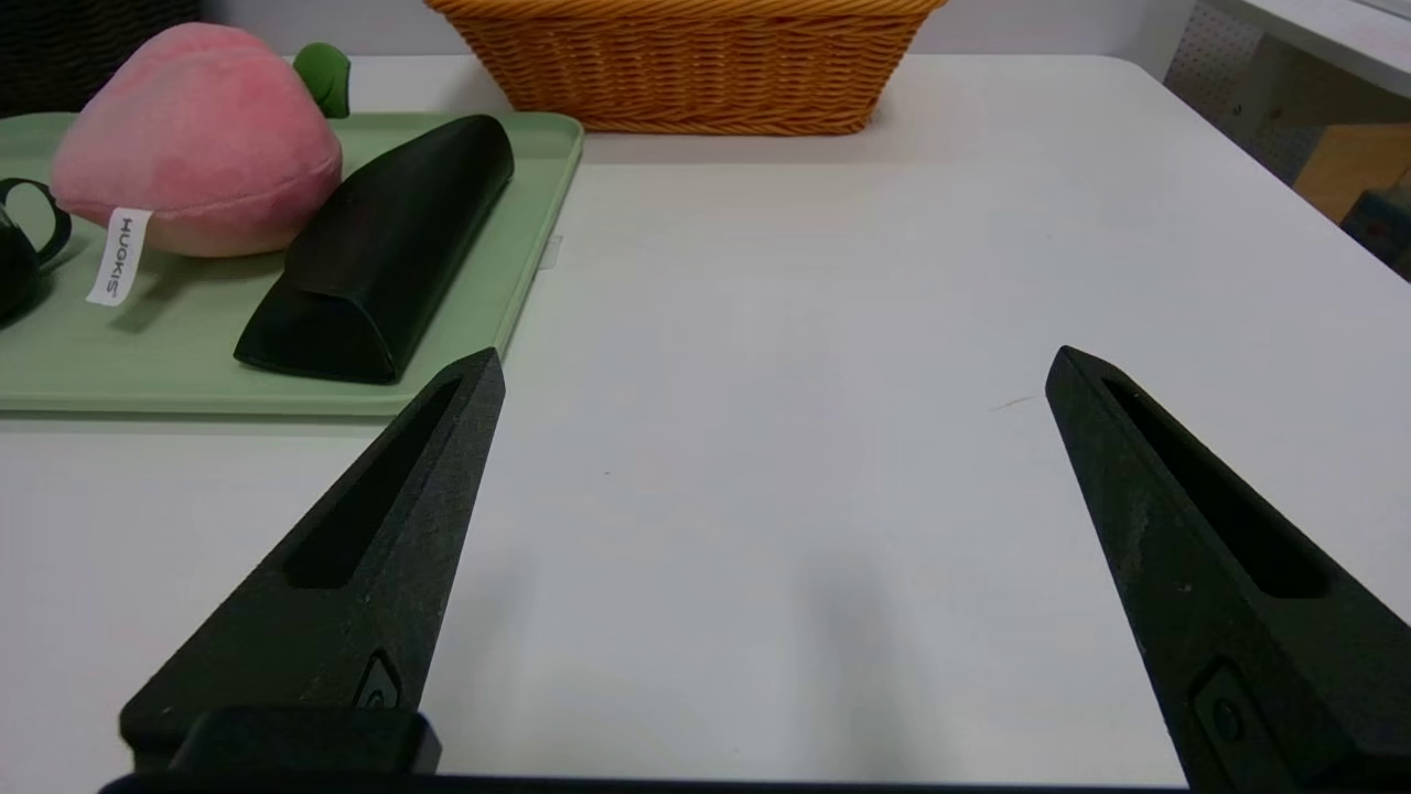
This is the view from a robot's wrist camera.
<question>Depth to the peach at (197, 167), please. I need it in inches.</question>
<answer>11.1</answer>
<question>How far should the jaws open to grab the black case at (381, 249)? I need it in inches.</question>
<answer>2.6</answer>
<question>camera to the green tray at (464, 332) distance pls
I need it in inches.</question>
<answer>11.7</answer>
